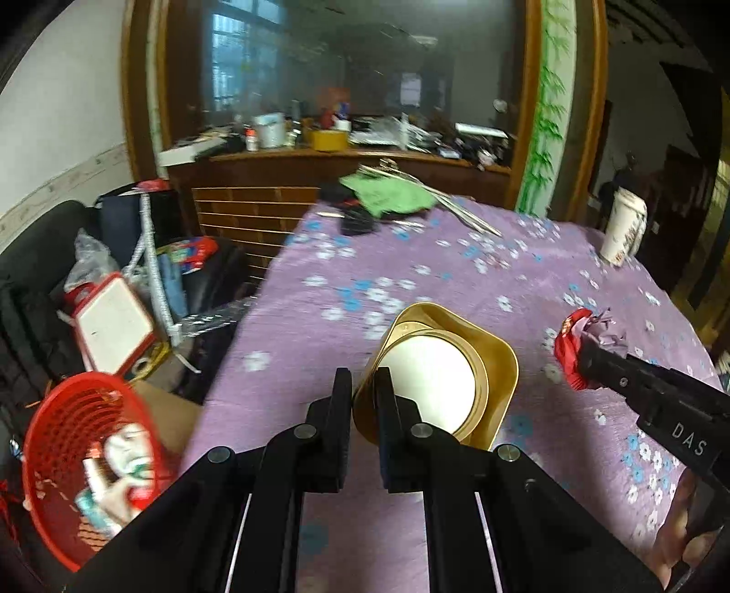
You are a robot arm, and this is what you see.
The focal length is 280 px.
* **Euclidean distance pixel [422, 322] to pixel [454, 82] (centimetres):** 91.0
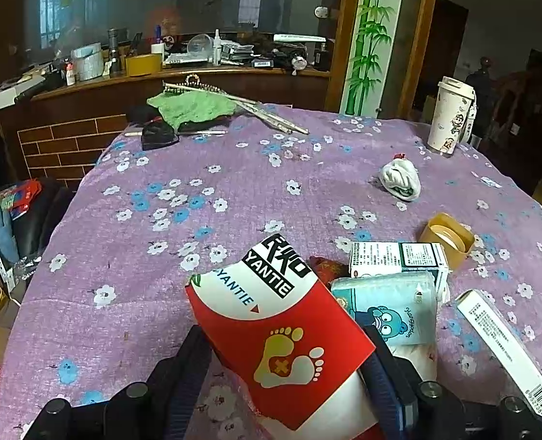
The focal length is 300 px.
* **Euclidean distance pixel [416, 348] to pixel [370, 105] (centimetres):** 101.4
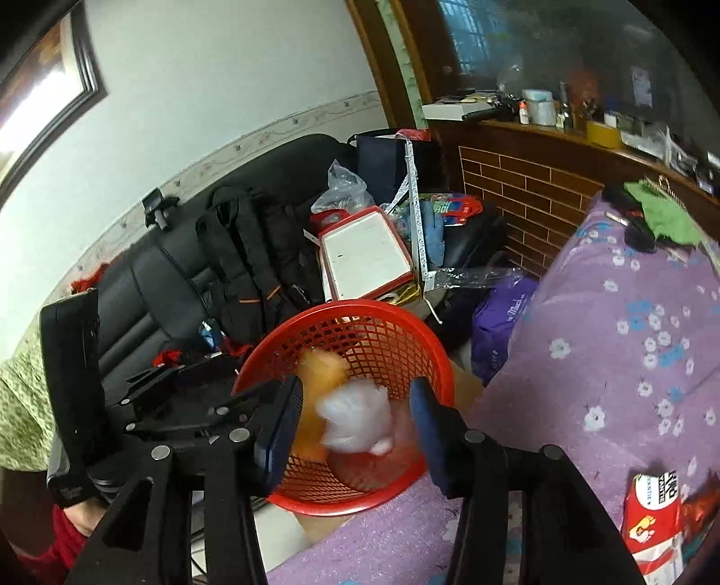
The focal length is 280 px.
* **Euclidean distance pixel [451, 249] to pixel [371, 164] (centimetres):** 42.2
